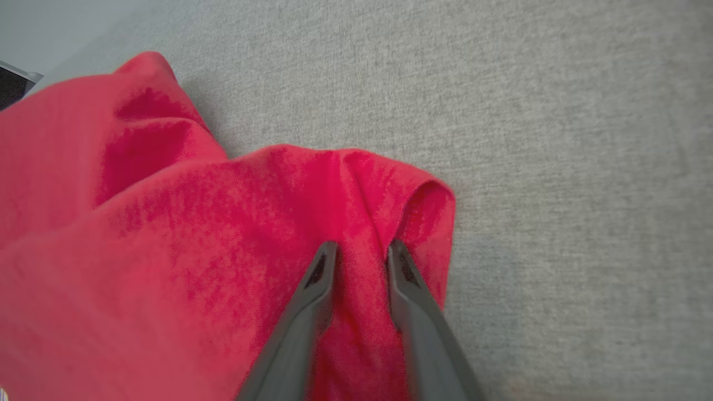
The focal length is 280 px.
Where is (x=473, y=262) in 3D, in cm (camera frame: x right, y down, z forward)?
(3.8, 1.3, 8.8)

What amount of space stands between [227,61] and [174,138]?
64mm

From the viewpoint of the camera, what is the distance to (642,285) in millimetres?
72

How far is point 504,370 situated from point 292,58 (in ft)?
0.517

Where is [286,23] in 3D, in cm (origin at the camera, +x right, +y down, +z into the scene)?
(-3.7, -10.6, 14.4)

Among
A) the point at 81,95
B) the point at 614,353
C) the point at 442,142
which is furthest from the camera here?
the point at 81,95

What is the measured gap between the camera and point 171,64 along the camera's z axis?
0.593 feet

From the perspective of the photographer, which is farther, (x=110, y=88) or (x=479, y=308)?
(x=110, y=88)

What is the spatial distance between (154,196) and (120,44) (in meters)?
0.250

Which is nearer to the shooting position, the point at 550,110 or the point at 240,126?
the point at 550,110

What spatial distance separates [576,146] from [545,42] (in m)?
0.040

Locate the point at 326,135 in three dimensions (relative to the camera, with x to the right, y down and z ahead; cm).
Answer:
(-1.3, -3.8, 11.8)

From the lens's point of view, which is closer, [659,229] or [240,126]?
[659,229]

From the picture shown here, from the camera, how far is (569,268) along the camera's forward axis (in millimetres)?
78

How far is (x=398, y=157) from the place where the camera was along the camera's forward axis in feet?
0.340

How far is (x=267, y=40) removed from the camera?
147 mm

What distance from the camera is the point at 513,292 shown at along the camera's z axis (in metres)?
0.082

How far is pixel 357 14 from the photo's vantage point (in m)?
0.126

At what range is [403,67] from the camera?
0.364ft

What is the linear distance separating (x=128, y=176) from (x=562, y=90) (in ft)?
0.554

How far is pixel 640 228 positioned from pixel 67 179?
0.719 feet

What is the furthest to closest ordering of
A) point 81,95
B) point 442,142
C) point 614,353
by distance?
point 81,95
point 442,142
point 614,353

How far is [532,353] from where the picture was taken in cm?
7.8
